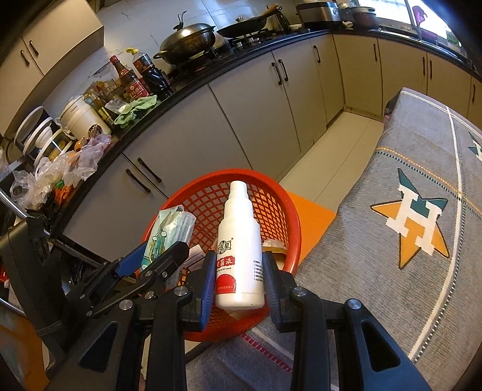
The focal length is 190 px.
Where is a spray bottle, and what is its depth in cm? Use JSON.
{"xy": [240, 287], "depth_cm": 9.5}
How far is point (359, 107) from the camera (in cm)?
114.1
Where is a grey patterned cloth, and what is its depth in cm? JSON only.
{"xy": [384, 263], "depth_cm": 11.2}
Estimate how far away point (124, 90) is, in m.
0.641
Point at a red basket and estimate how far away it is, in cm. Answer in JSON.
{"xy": [203, 197], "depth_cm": 27.2}
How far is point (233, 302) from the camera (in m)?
0.092
